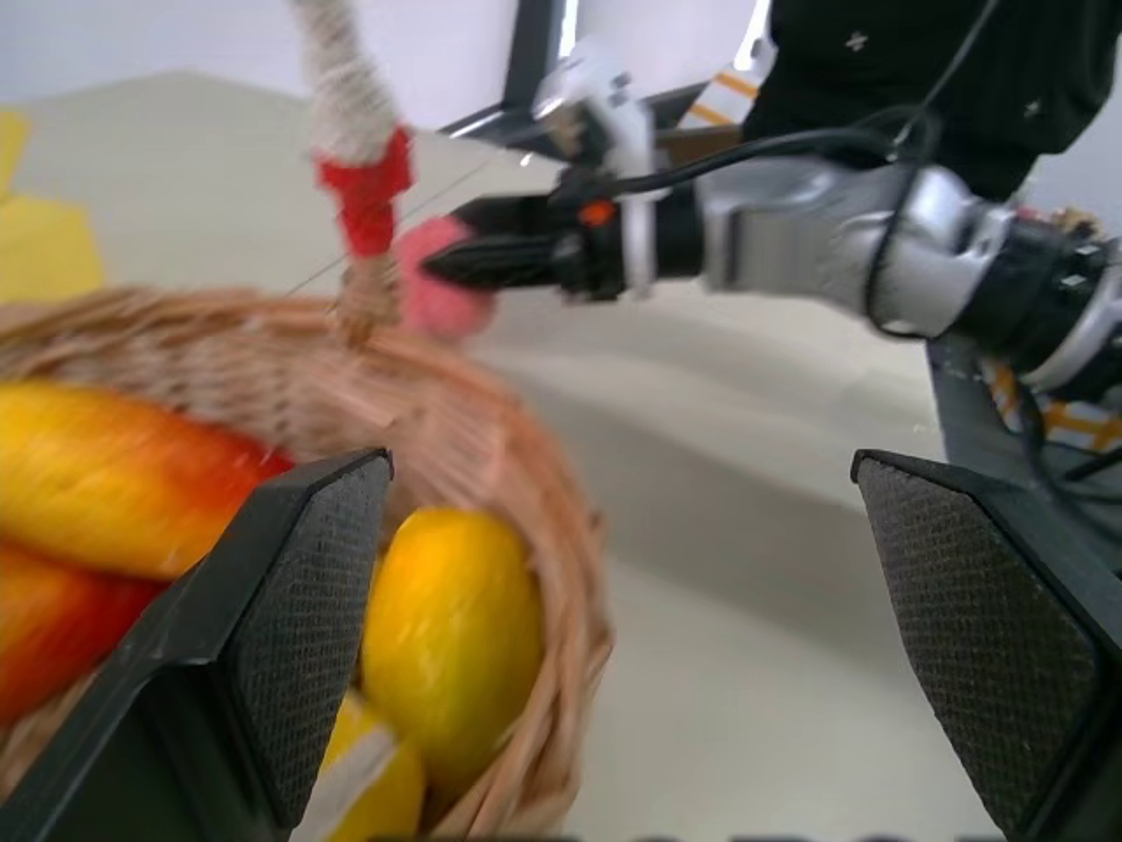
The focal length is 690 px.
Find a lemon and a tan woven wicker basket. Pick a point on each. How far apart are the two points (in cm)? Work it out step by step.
Lemon: pixel (453, 614), depth ≈ 18.2 cm
Tan woven wicker basket: pixel (255, 363), depth ≈ 23.4 cm
Offset across the image ≈ 10.4 cm
Depth offset = 23.4 − 18.2 = 5.2 cm
Distance = √(offset across the image² + depth offset²) = √(10.4² + 5.2²) = 11.6 cm
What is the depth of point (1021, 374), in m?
0.30
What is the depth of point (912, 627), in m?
0.09
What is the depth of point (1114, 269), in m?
0.27
